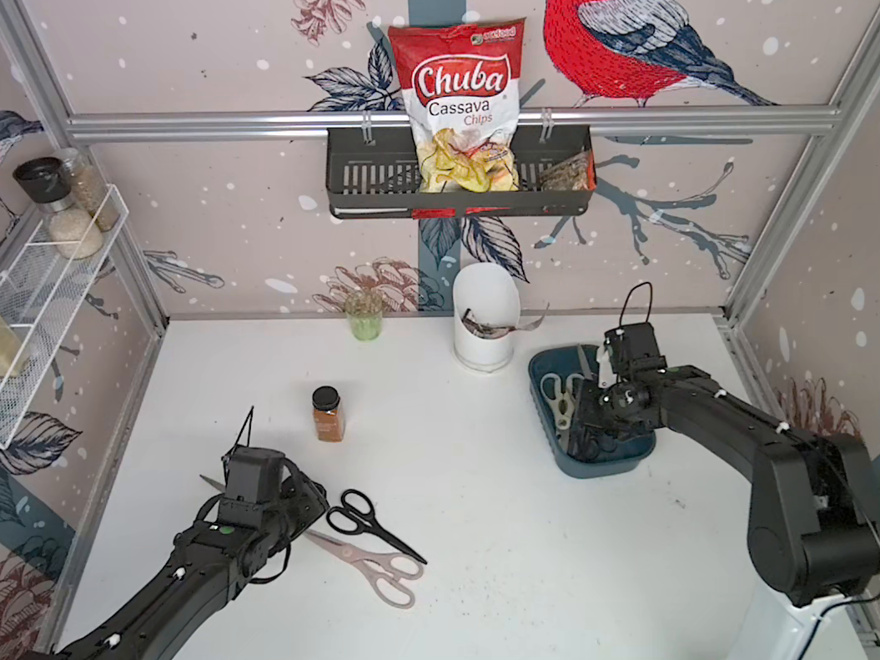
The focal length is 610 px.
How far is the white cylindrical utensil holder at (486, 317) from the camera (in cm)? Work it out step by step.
Endpoints: (486, 261), (486, 373)
Actual size ≈ 20.6 cm
Apparent size = 373 - 261 = 112 px
Distance = focal length × actual size / apparent size = 610 × 20.6 / 112 = 112.2 cm
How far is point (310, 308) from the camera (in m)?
1.261
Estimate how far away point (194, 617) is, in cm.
54.6
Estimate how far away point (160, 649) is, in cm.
49.0
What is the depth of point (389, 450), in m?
1.017
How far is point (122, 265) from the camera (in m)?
1.146
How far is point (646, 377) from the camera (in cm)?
73.2
